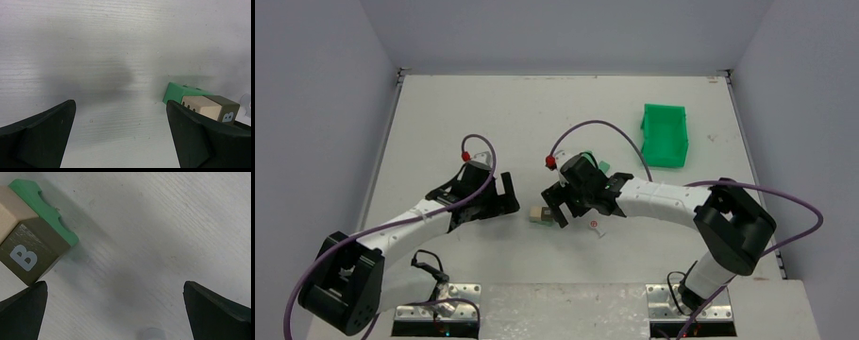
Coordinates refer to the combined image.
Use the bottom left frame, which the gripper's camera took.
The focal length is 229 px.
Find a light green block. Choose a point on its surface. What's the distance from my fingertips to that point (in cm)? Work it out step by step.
Where the fingertips would meet: pixel (116, 281), depth: about 14.9 cm
Light green block: pixel (47, 212), depth: about 16.6 cm
Ahead = object depth - fingertip depth = 16.6 - 14.9 = 1.7 cm
Right of the fingertips: about -5.0 cm
Down from the fingertips: about -4.8 cm
Straight-line distance = sqrt(ahead^2 + right^2 + down^2) = sqrt(1.7^2 + (-5.0)^2 + (-4.8)^2) = 7.1 cm
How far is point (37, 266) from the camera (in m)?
0.136
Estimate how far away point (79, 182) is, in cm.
17.9
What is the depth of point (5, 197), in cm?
13.6
